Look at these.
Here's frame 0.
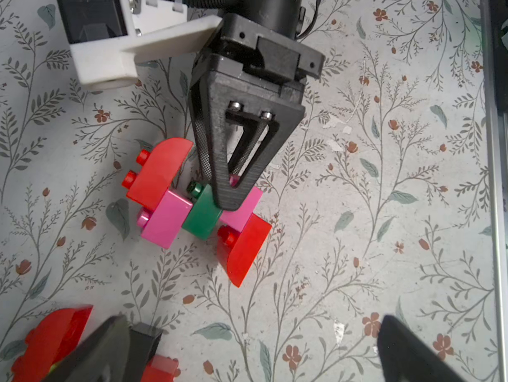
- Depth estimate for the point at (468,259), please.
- 27.4 centimetres
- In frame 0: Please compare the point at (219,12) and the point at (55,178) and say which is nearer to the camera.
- the point at (219,12)
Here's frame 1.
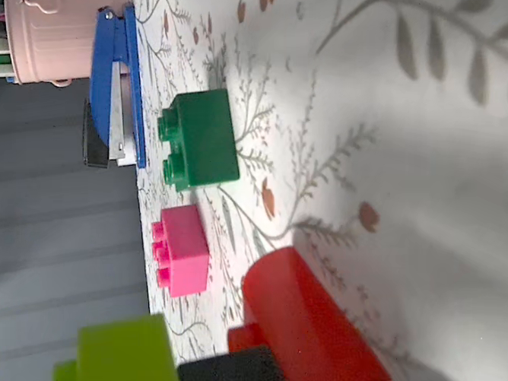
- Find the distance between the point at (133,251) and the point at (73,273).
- 8.3 centimetres
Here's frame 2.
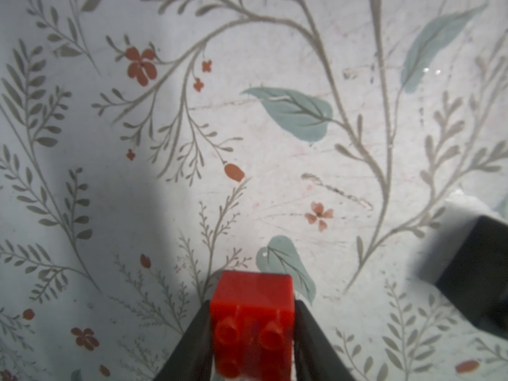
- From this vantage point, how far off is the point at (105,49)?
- 7.9 centimetres
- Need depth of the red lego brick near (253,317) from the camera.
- 8.0 centimetres
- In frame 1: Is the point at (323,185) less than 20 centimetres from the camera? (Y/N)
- Y
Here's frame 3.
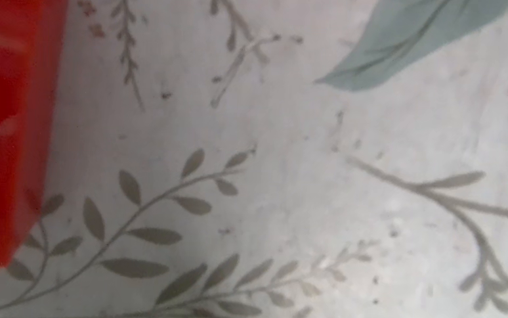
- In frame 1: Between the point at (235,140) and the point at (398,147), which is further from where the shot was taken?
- the point at (235,140)
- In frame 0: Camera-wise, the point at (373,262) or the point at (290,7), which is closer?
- the point at (290,7)
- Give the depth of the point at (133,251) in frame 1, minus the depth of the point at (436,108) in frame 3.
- 60.8 centimetres
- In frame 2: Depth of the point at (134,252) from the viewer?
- 10.2 centimetres
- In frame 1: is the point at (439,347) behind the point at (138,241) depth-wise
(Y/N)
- N
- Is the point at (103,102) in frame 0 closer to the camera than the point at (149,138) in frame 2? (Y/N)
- N
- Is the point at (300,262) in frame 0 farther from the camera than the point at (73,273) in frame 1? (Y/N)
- N
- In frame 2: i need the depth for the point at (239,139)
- 8.2 centimetres
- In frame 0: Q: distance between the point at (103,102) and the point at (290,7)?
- 19.8 centimetres
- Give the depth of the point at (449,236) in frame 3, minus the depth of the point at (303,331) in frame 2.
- 2.0 centimetres
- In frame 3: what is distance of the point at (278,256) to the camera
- 9.0 centimetres
